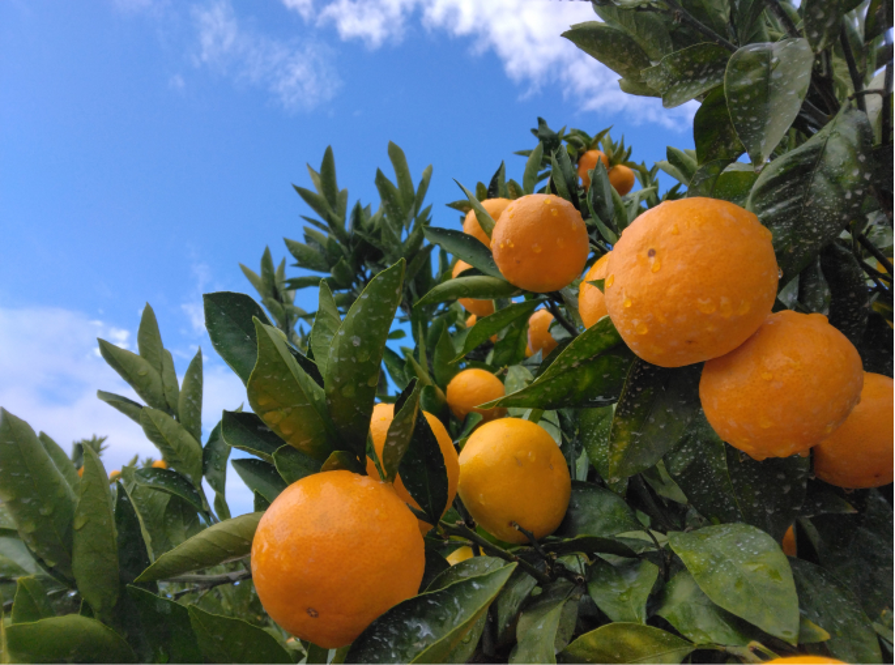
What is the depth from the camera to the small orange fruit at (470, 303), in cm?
61.5
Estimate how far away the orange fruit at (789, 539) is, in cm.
36.6
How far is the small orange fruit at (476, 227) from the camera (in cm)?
57.1
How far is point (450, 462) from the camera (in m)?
0.286
